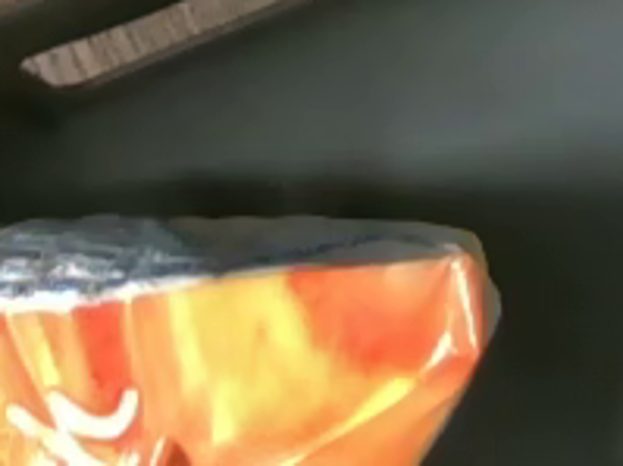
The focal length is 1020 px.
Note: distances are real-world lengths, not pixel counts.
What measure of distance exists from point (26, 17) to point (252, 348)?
3.1cm

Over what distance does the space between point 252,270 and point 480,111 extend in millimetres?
38

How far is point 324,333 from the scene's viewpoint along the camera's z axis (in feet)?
0.266

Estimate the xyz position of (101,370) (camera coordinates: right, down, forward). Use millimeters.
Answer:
(-17, 11, 81)

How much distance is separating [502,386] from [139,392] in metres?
0.045

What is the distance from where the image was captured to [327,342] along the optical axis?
0.081 metres

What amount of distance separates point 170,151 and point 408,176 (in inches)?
1.00

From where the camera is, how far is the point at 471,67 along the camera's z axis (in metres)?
0.107

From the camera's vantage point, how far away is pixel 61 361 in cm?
8.1

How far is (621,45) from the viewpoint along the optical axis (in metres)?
0.106

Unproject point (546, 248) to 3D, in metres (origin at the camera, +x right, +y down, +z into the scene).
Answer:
(0.024, 0.001, 0.108)

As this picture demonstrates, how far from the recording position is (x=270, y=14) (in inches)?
3.80

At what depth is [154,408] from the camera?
80 millimetres

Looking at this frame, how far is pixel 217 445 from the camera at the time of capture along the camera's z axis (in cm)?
8.0

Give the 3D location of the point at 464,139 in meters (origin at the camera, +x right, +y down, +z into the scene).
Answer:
(0.015, -0.010, 0.108)

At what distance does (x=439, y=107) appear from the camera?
0.354 feet
